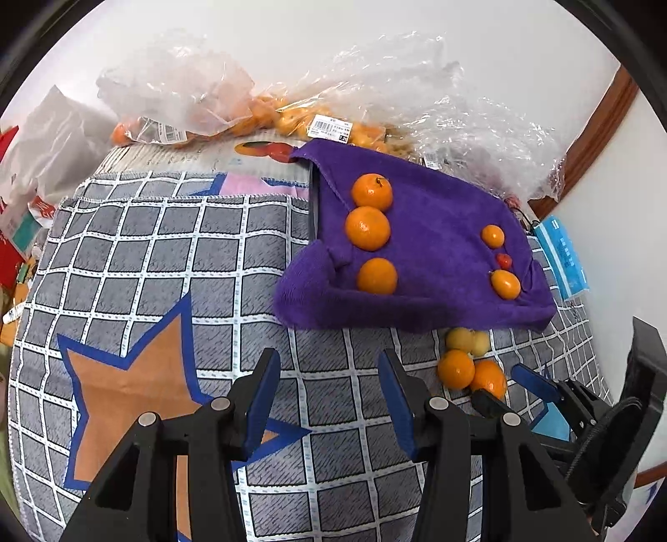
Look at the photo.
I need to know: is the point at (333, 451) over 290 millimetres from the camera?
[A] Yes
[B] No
B
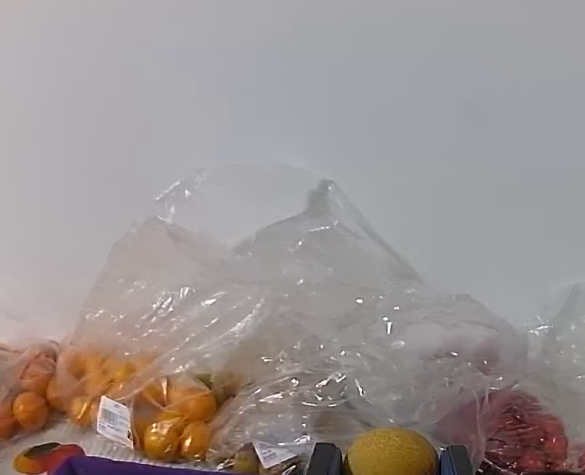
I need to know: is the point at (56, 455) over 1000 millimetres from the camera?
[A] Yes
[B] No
B
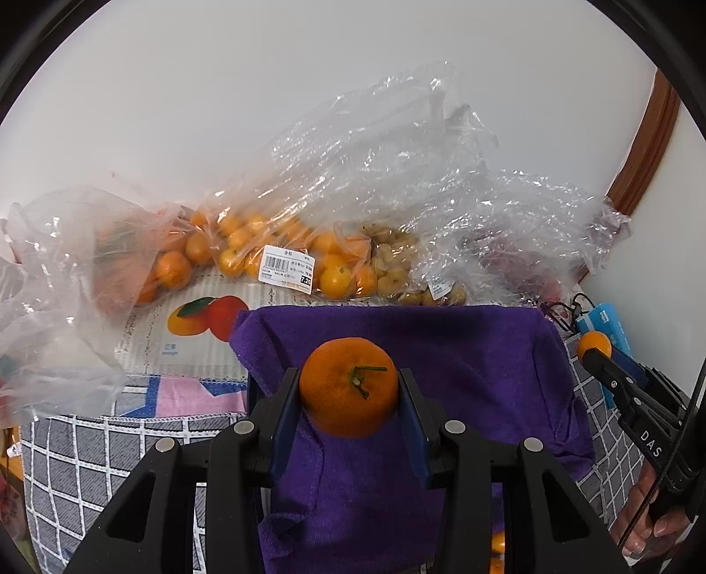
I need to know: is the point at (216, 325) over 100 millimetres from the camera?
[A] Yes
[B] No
A
